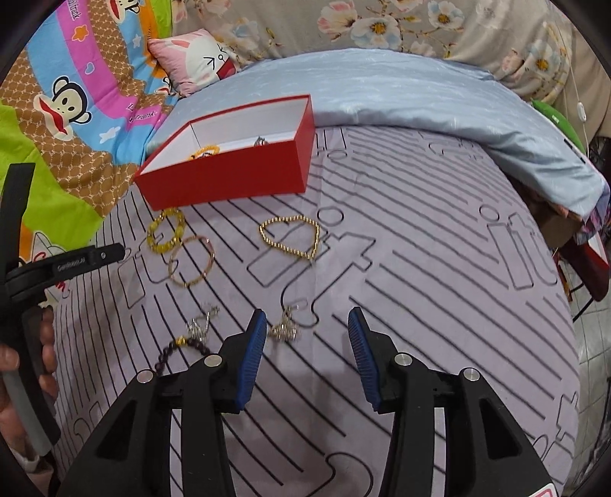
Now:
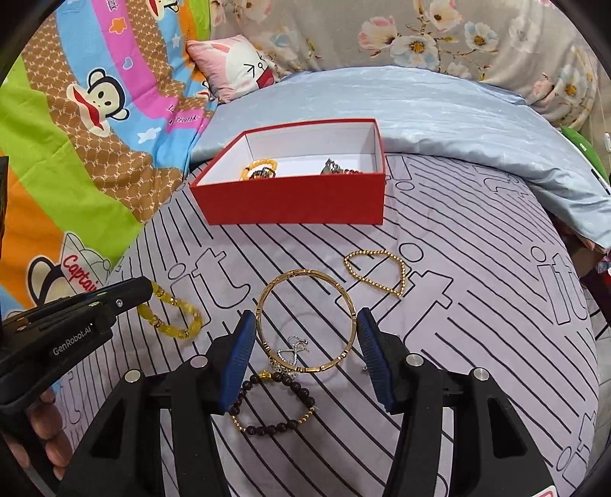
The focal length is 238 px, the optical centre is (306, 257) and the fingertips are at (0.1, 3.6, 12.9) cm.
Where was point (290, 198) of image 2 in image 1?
[218, 176]
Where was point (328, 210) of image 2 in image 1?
[252, 184]
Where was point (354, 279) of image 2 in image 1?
[267, 245]
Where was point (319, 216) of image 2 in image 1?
[245, 191]
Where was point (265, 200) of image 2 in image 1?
[197, 181]
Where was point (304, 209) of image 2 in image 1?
[231, 185]
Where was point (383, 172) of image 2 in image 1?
[298, 140]
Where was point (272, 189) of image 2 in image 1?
[202, 169]
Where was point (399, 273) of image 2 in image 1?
[313, 236]
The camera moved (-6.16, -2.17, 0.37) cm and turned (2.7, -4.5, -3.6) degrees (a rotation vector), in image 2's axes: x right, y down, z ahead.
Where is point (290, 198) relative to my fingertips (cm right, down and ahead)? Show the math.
In image 1: (218, 176)
Lens distortion: too large to triangulate
Depth by eye: about 24.6 cm
Right of the camera = (x - centre x) * depth / focal length = (290 - 306) * 24.6 / 238 = -1.7 cm
Down from the camera = (y - centre y) * depth / focal length = (198 - 257) * 24.6 / 238 = -6.1 cm
Offset = (right, down, depth) - fingertips = (-1.7, -6.1, 24.6) - (0.1, 3.6, 12.9) = (-1.8, -9.7, 11.7) cm
Would the fingertips close on that exact spot? no
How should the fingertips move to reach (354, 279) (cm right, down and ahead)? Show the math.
In image 1: (267, 245)
Lens distortion: small
Corrected for the turn = (267, 245) rotated by (-2.7, 4.5, 3.6) degrees = (286, 254)
Parallax in x = 286 - 354 = -68 px
Pixels from centre = 286 - 306 = -20 px
Depth = (focal length * move right - pixels from centre * move ahead) / parallax = (238 * (-6.16) - (-20) * 0.37) / (-68) = (-1466.08 - (-7.4)) / (-68) = -1458.68 / (-68) = 21.5 cm
Right of the camera = (x - centre x) * depth / focal length = (354 - 306) * 21.5 / 238 = 4.3 cm
Down from the camera = (y - centre y) * depth / focal length = (279 - 257) * 21.5 / 238 = 2.0 cm
Offset = (right, down, depth) - fingertips = (4.3, 2.0, 21.5) - (0.1, 3.6, 12.9) = (4.2, -1.6, 8.6) cm
Would the fingertips close on that exact spot? no
